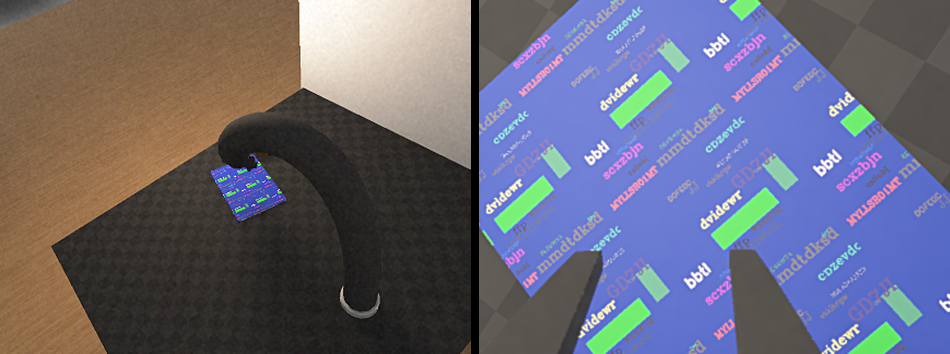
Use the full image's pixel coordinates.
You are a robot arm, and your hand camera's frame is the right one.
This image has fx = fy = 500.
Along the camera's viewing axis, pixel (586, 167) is 229mm out.
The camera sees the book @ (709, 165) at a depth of 220mm.
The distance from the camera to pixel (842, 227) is 206mm.
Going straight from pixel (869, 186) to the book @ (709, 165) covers 67mm.
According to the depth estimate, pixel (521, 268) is 225mm from the camera.
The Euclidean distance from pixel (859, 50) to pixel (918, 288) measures 106mm.
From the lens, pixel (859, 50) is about 229mm away.
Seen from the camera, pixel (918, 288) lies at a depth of 197mm.
